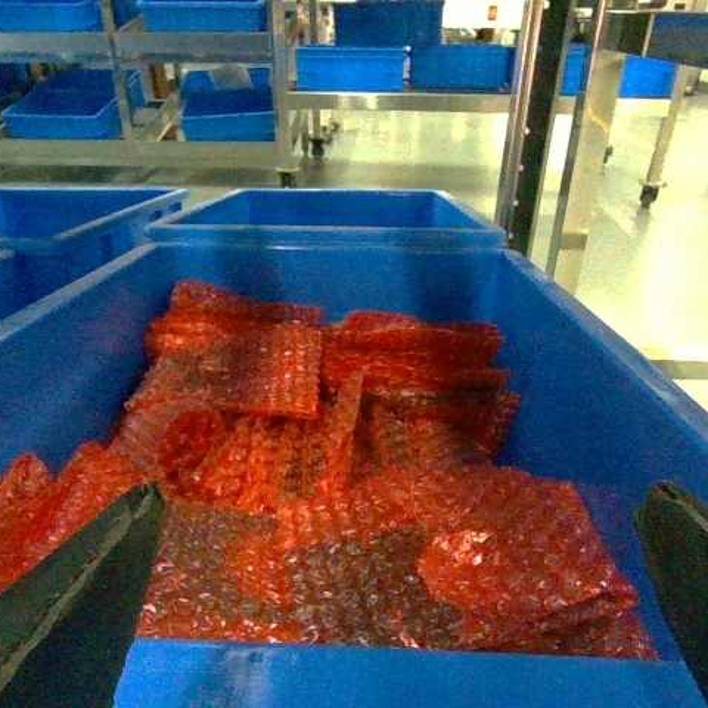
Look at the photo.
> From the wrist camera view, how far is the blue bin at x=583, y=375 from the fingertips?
0.267 metres
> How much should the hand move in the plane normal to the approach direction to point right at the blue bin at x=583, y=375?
right: 0.125 metres, then down: 0.102 metres
